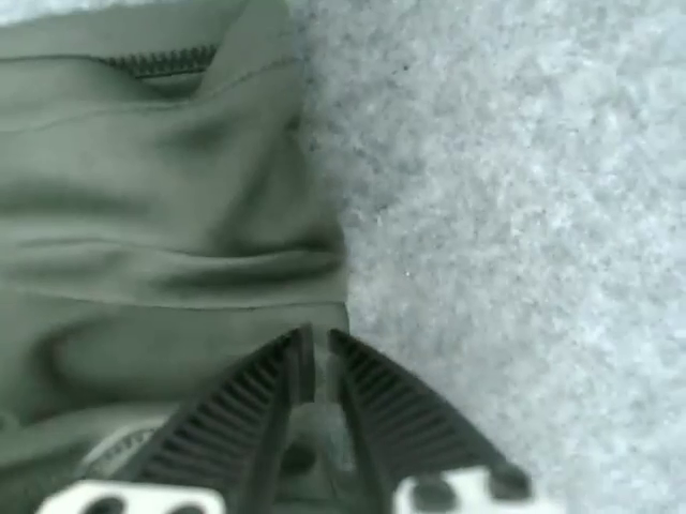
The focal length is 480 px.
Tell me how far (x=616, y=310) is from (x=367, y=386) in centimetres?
9.8

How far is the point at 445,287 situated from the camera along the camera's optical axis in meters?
0.154

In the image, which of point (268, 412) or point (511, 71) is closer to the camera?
point (268, 412)

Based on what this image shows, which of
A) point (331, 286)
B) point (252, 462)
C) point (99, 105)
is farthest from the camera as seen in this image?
point (331, 286)

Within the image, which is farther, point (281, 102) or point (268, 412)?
point (281, 102)

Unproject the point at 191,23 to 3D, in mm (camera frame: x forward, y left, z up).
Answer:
(118, 36, 57)

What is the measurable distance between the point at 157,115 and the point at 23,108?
0.112ft

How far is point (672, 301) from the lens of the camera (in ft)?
0.514

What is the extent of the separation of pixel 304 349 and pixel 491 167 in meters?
0.074

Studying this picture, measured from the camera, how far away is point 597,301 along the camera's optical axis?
15.6cm

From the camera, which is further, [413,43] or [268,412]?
[413,43]

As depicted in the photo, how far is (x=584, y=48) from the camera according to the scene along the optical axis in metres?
0.128

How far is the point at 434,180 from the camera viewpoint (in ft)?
0.462

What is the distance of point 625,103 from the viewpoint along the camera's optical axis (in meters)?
0.133

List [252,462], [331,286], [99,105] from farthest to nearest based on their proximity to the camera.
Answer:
[331,286] > [99,105] > [252,462]

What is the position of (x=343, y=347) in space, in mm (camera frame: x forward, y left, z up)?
(122, -1, -23)

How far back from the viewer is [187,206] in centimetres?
13.2

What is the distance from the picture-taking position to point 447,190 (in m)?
0.142

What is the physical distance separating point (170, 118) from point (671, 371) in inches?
7.06

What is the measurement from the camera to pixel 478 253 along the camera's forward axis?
14.9 cm

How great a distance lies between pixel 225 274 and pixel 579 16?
118mm

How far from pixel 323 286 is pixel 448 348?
0.050 metres

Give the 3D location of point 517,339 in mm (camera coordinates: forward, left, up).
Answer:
(161, -59, -27)
